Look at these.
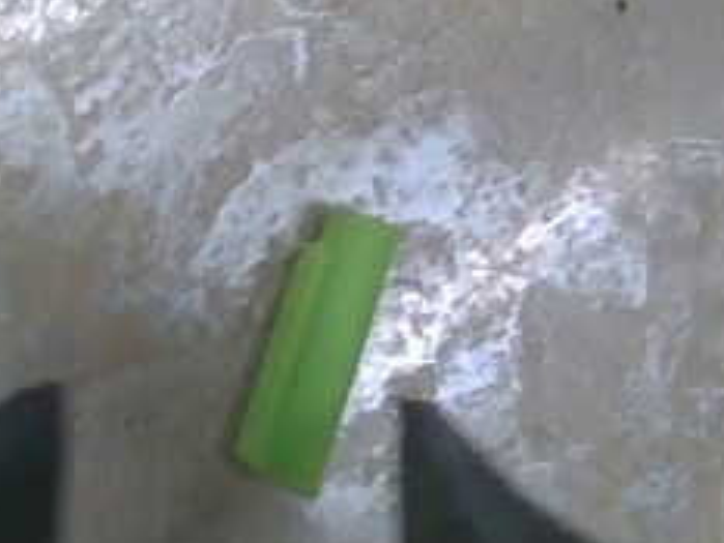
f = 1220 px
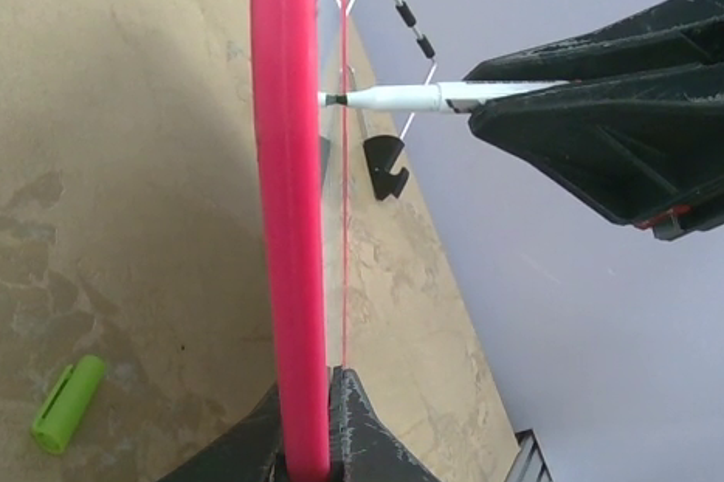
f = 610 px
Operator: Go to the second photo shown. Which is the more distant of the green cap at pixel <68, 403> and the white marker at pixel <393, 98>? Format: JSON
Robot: {"estimate": "green cap"}
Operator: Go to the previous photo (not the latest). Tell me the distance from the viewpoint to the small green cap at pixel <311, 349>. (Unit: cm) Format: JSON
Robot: {"estimate_cm": 17.4}
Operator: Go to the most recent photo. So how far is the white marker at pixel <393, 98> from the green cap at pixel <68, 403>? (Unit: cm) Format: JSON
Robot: {"estimate_cm": 16.9}
